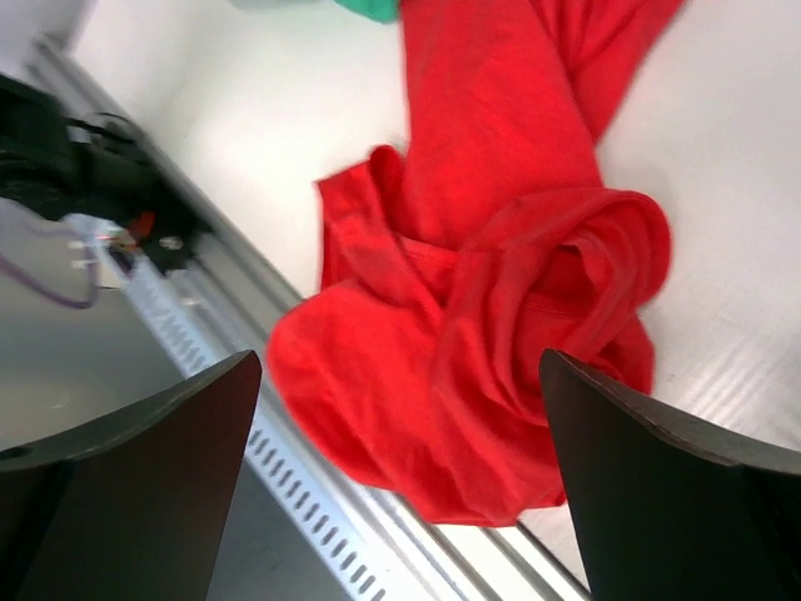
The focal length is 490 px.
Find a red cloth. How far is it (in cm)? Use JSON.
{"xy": [482, 251], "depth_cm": 27.2}
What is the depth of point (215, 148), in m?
0.444
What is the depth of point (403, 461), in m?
0.297
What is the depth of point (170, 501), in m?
0.096
